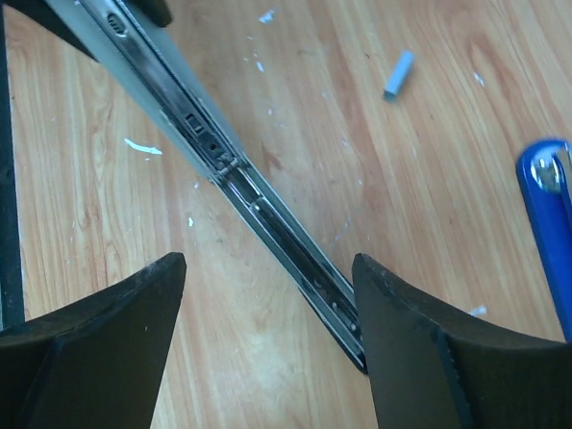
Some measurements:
Distance from camera to the surface at 182,211: does it exceed 14 cm? Return a boolean. true
Distance from camera to the surface at 226,164: does it exceed 30 cm? Return a boolean. false
Distance from camera to the surface at 437,250: does it exceed 40 cm? Return a boolean. false
Distance from camera to the surface at 213,282: does it exceed 10 cm? Return a boolean. true
Distance from camera to the surface at 182,12: does it exceed 50 cm? Return a boolean. false
Distance from camera to the surface at 518,98: does it exceed 40 cm? Return a boolean. false
Say the depth of the surface at 113,215. Answer in centimetres. 27.3
Compute the norm of the vector from the surface at 113,215 to the surface at 226,164. Answer in centimetres. 12.1
